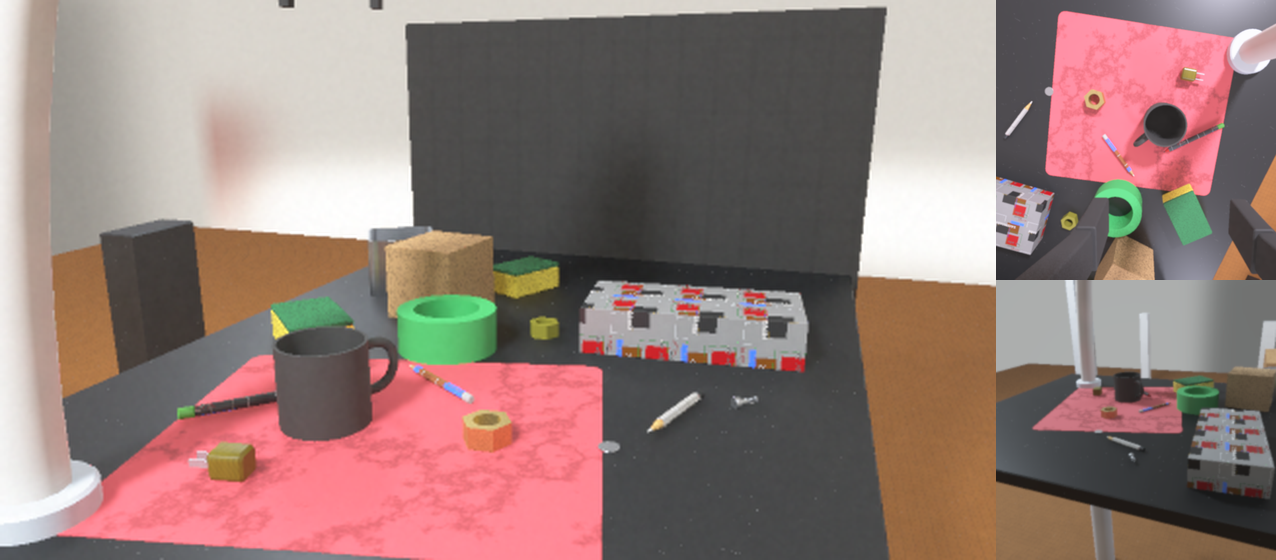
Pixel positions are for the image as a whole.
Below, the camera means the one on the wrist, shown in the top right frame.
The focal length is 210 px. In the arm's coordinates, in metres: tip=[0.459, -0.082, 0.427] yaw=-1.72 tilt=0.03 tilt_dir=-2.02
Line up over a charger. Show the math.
Charger: pixel (1189, 74)
Where the gripper would land: (1150, 124)
Offset right in the picture ~ 0.080 m
Offset up in the picture ~ 0.108 m
Picture right, in the arm's axes = (cos(yaw), sin(yaw)) = (cos(-1.72), sin(-1.72)) = (-0.149, -0.989)
Picture up, in the arm's axes = (-sin(yaw), cos(yaw)) = (0.989, -0.149)
Move = offset right * picture right + offset up * picture up = 0.080 * (-0.149, -0.989) + 0.108 * (0.989, -0.149) = (0.095, -0.095) m
Target = tip + move = (0.459, -0.082) + (0.095, -0.095) = (0.554, -0.177) m
Length of the move = sqrt(0.095**2 + (-0.095)**2) = 0.134 m
Lined up before moving (within 0.02 m)? 0.134 >= 0.02, so no
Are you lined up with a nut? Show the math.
Nut: pixel (1089, 101)
Where the gripper would land: (1150, 124)
Offset right in the picture ~ -0.134 m
Offset up in the picture ~ 0.052 m
Picture right, in the arm's axes = (cos(yaw), sin(yaw)) = (cos(-1.72), sin(-1.72)) = (-0.149, -0.989)
Picture up, in the arm's axes = (-sin(yaw), cos(yaw)) = (0.989, -0.149)
Move = offset right * picture right + offset up * picture up = -0.134 * (-0.149, -0.989) + 0.052 * (0.989, -0.149) = (0.071, 0.125) m
Target = tip + move = (0.459, -0.082) + (0.071, 0.125) = (0.530, 0.043) m
Length of the move = sqrt(0.071**2 + 0.125**2) = 0.144 m
Lined up (within 0.02 m)? 0.144 >= 0.02, so no
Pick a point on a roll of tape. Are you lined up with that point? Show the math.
Roll of tape: pixel (1132, 196)
Where the gripper would land: (1150, 124)
Offset right in the picture ~ -0.040 m
Offset up in the picture ~ -0.152 m
Picture right, in the arm's axes = (cos(yaw), sin(yaw)) = (cos(-1.72), sin(-1.72)) = (-0.149, -0.989)
Picture up, in the arm's axes = (-sin(yaw), cos(yaw)) = (0.989, -0.149)
Move = offset right * picture right + offset up * picture up = -0.040 * (-0.149, -0.989) + (-0.152) * (0.989, -0.149) = (-0.144, 0.062) m
Target = tip + move = (0.459, -0.082) + (-0.144, 0.062) = (0.315, -0.020) m
Length of the move = sqrt((-0.144)**2 + 0.062**2) = 0.157 m
Lined up (within 0.02 m)? 0.157 >= 0.02, so no
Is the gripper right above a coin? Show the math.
Coin: pixel (1049, 91)
Where the gripper would land: (1150, 124)
Offset right in the picture ~ -0.224 m
Offset up in the picture ~ 0.071 m
Picture right, in the arm's axes = (cos(yaw), sin(yaw)) = (cos(-1.72), sin(-1.72)) = (-0.149, -0.989)
Picture up, in the arm's axes = (-sin(yaw), cos(yaw)) = (0.989, -0.149)
Move = offset right * picture right + offset up * picture up = -0.224 * (-0.149, -0.989) + 0.071 * (0.989, -0.149) = (0.104, 0.211) m
Target = tip + move = (0.459, -0.082) + (0.104, 0.211) = (0.563, 0.129) m
Length of the move = sqrt(0.104**2 + 0.211**2) = 0.235 m
Lined up (within 0.02 m)? 0.235 >= 0.02, so no
